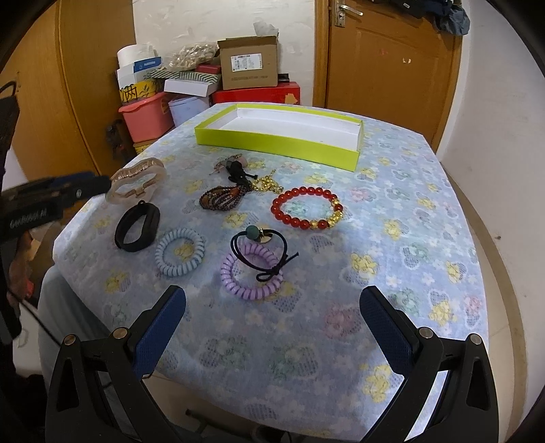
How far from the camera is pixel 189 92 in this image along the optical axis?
2.244 feet

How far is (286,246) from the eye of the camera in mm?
178

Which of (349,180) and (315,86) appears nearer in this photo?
(349,180)

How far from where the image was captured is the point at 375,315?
3.29 inches

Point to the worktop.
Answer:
(409, 238)

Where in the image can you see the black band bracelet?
(136, 230)

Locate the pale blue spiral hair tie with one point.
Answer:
(179, 252)

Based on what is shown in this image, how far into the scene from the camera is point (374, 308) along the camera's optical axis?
0.279ft

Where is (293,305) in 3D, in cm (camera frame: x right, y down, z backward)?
(1.7, 5.9, -15.5)

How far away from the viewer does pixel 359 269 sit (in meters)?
0.17

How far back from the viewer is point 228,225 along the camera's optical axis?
21.0cm

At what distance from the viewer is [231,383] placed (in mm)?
114

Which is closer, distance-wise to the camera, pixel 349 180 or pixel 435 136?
pixel 349 180

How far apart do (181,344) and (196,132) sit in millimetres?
330

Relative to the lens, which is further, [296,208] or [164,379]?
[296,208]

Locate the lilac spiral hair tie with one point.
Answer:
(250, 273)

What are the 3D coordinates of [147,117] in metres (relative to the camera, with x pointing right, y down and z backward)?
(-0.549, -0.495, -0.712)

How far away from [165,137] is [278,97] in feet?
2.04

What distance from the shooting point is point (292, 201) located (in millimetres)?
232

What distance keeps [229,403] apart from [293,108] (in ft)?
1.50

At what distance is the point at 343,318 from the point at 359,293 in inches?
1.05

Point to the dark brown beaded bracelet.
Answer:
(221, 199)

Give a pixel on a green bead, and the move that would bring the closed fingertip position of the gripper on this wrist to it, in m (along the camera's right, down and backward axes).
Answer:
(252,232), offset (-0.018, -0.033, -0.062)
